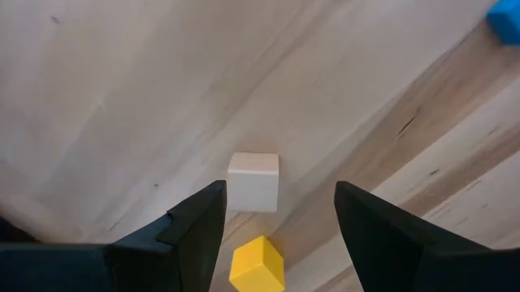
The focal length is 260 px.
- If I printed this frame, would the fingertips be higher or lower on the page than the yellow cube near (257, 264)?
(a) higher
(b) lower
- a
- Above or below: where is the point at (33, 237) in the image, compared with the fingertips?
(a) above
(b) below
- b
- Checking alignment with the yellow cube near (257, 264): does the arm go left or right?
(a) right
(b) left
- b
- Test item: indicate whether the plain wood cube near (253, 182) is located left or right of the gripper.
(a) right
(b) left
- b
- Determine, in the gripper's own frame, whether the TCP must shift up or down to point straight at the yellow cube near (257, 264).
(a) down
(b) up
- a
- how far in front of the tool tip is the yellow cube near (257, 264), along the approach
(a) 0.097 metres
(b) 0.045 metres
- b
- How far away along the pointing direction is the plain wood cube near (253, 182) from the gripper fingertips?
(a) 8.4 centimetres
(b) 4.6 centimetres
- b
